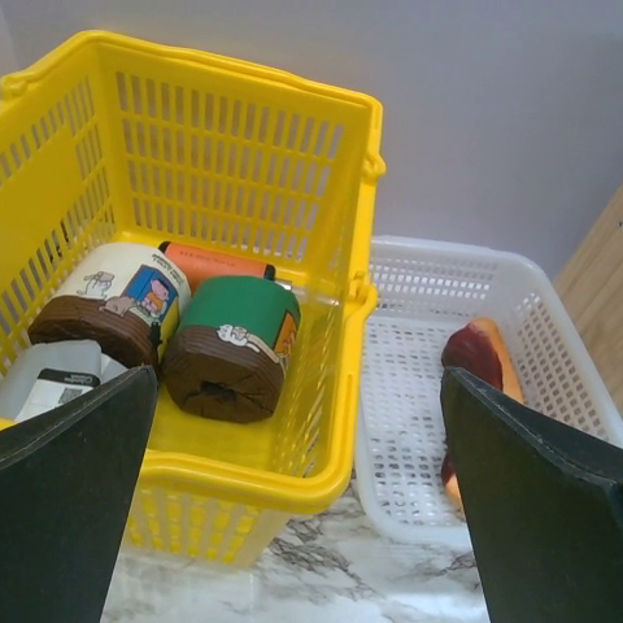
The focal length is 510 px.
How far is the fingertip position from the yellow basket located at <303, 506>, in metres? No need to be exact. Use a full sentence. Measured at the fingertips, my distance to the yellow basket located at <303, 506> is 0.11 metres.
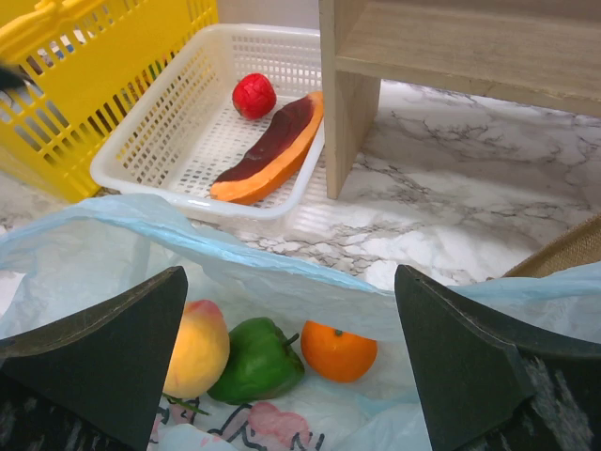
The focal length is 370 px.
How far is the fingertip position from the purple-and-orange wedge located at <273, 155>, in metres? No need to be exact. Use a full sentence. Measured at the fingertips, my distance to the purple-and-orange wedge located at <273, 155> is 0.40 metres.
